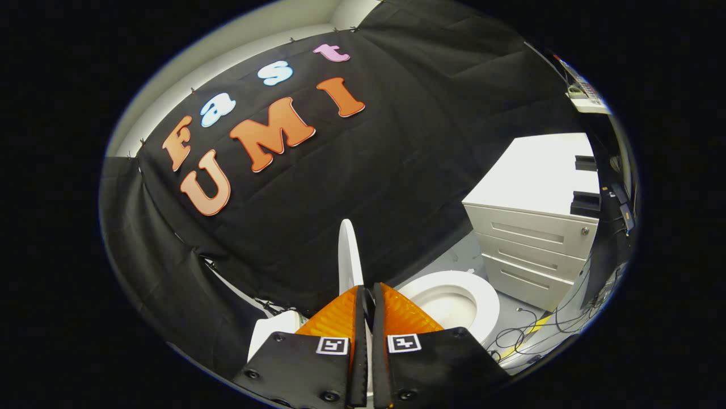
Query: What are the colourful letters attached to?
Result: The black cloth
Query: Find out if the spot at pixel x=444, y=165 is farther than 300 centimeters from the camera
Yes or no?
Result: No
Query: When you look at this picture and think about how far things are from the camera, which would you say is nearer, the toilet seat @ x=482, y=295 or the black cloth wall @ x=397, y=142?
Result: The toilet seat
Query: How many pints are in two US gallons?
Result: 16 pints
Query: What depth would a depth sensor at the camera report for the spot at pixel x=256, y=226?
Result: 96.2 centimeters
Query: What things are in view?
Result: Toilet, drawer cabinet, letters, black cloth, cables, gripper
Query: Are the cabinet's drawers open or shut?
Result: The white cabinet's drawers are shut.
